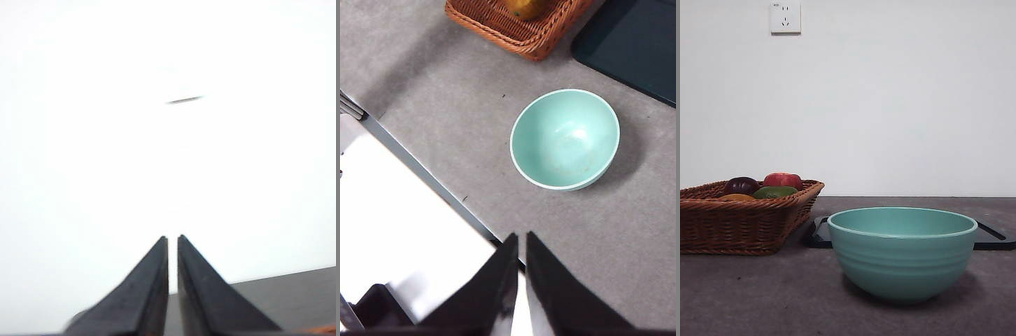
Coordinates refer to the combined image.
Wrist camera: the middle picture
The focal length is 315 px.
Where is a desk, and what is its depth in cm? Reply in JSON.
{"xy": [655, 231], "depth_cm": 32.8}
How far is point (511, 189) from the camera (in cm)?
39.6
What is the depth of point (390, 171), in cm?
46.5
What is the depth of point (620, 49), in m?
0.417
